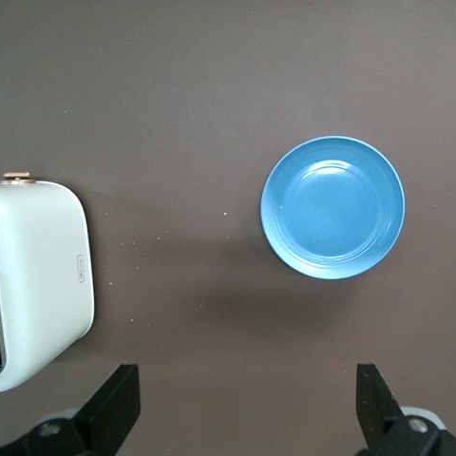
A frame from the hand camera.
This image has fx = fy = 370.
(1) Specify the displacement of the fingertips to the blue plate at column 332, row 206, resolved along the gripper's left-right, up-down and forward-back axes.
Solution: Right by 9.5 centimetres, up by 6.6 centimetres and forward by 36.6 centimetres.
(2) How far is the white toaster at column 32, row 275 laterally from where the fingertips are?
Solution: Left by 24.9 centimetres.
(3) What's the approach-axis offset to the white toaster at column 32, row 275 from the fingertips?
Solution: ~22.9 centimetres.
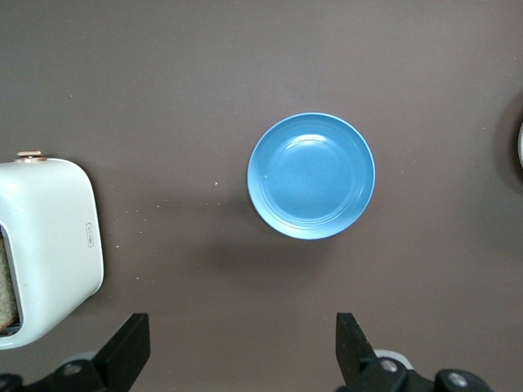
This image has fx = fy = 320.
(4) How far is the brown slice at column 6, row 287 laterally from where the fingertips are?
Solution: Left by 29.2 centimetres.
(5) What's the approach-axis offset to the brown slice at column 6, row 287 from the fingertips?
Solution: ~19.9 centimetres.
